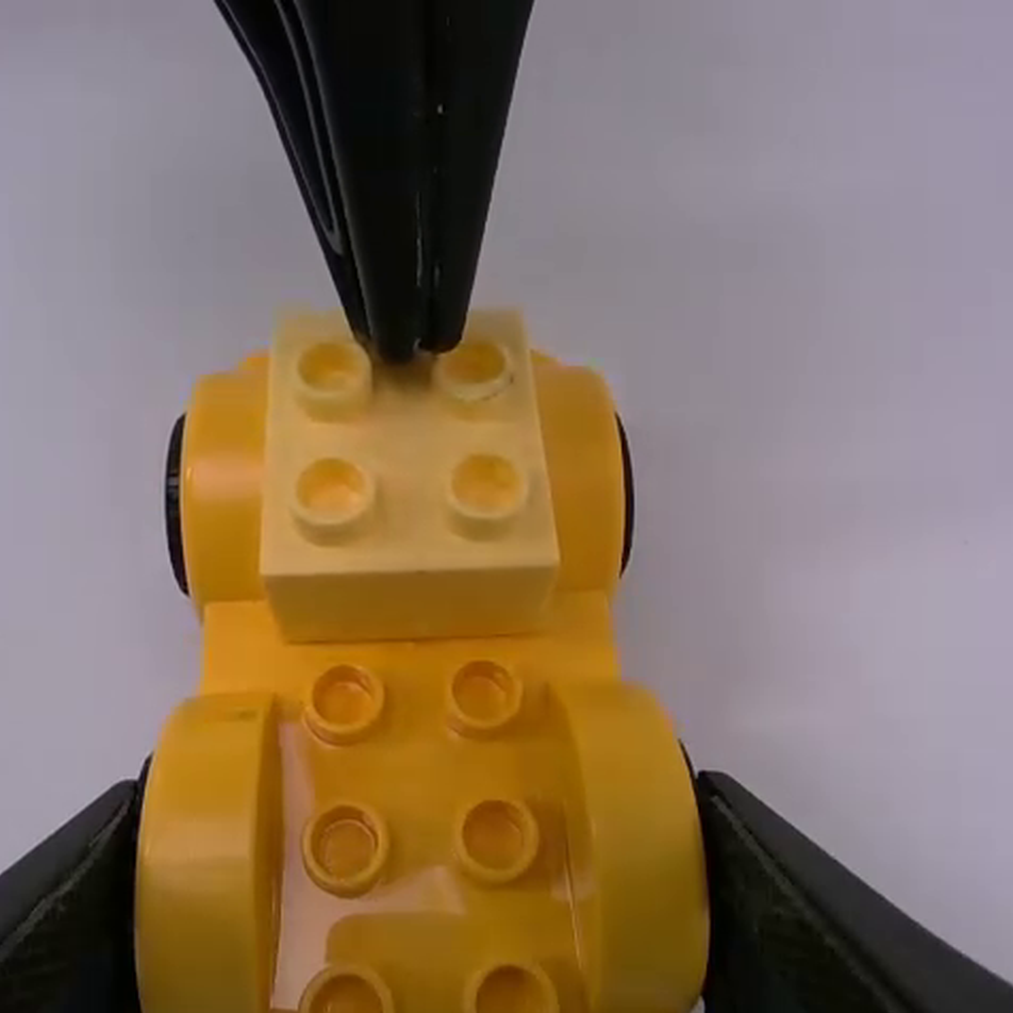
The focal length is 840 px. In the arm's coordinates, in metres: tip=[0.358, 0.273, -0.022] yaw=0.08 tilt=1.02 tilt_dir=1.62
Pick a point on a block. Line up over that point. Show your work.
Block: at (407, 603)
Where the gripper would land: (425, 826)
Error right in the picture ~ -0.002 m
Error up in the picture ~ 0.020 m
Picture right, in the arm's axes = (cos(yaw), sin(yaw)) = (cos(0.08), sin(0.08)) = (0.997, 0.080)
Picture up, in the arm's axes = (-sin(yaw), cos(yaw)) = (-0.080, 0.997)
Move = error right * picture right + error up * picture up = -0.002 * (0.997, 0.080) + 0.020 * (-0.080, 0.997) = (-0.004, 0.020) m
New position = tip + move = (0.358, 0.273) + (-0.004, 0.020) = (0.354, 0.293) m
Distance to move = sqrt((-0.004)**2 + 0.020**2) = 0.02040 m
Lined up already (within 0.02 m)? 0.02040 >= 0.02, so no
